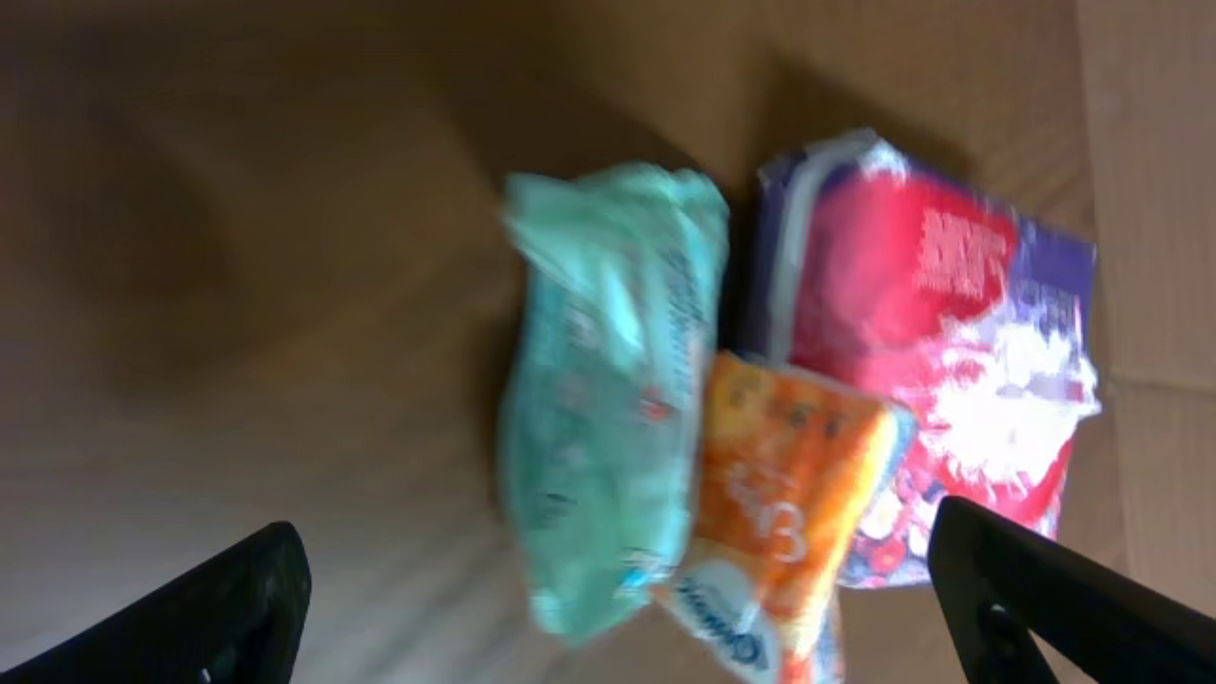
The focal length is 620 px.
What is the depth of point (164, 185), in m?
0.127
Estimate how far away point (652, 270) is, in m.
0.143
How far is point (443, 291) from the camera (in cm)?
15.8
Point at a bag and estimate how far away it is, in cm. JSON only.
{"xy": [618, 234], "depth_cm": 13.9}
